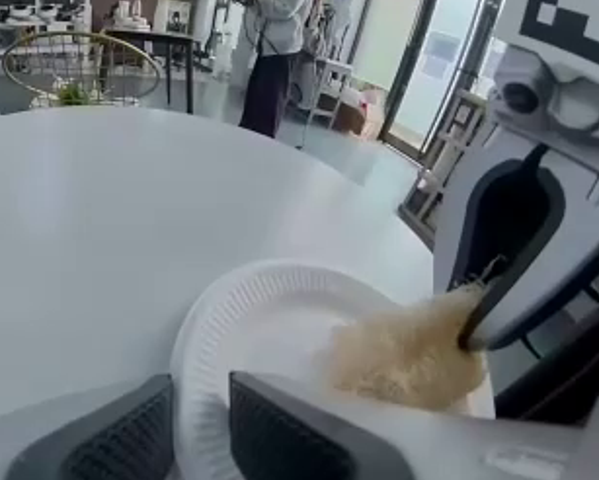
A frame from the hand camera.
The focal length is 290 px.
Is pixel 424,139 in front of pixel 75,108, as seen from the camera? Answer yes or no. no
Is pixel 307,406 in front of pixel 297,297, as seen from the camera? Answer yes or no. yes
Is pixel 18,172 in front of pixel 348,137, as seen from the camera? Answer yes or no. yes
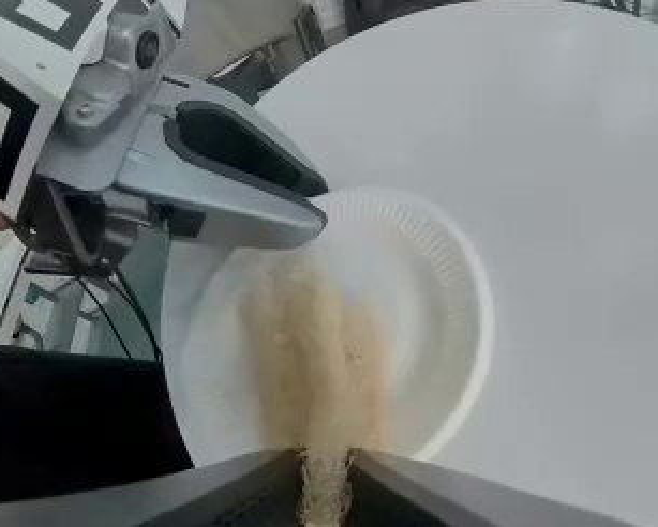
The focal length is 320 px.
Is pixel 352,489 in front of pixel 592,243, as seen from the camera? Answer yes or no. yes
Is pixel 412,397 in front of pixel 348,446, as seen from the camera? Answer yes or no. no
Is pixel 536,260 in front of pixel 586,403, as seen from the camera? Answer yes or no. no
